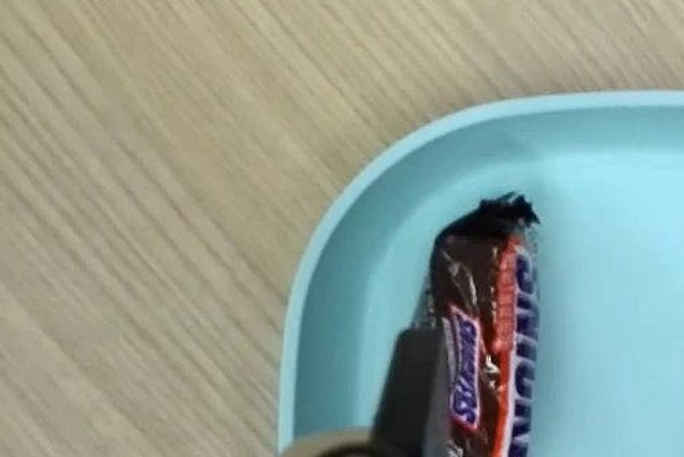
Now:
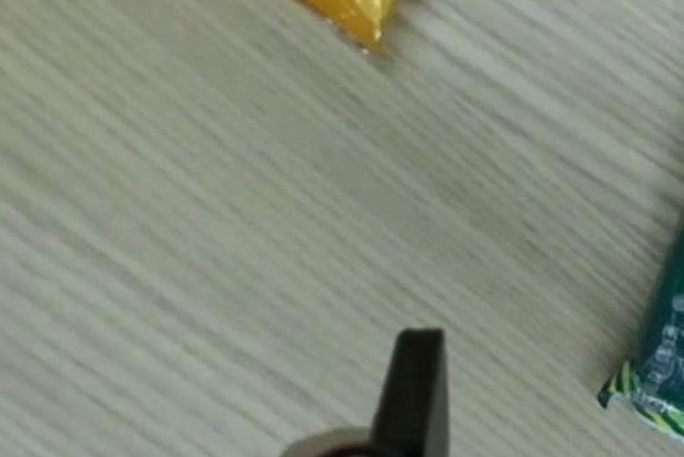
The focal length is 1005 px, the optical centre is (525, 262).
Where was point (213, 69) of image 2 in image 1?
out of view
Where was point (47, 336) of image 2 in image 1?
out of view
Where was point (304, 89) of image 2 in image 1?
out of view
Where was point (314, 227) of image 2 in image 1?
out of view
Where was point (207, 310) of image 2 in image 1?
out of view
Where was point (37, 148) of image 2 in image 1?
out of view
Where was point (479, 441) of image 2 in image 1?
out of view
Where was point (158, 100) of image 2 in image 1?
out of view
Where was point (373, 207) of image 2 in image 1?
out of view
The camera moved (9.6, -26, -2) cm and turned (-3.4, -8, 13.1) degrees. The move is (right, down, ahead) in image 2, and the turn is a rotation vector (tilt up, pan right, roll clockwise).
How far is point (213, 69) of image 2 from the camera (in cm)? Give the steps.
In image 1: out of view, so can't triangulate
Depth by eye: about 22.4 cm
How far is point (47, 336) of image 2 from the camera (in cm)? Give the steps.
In image 1: out of view, so can't triangulate
Depth by eye: about 24.0 cm
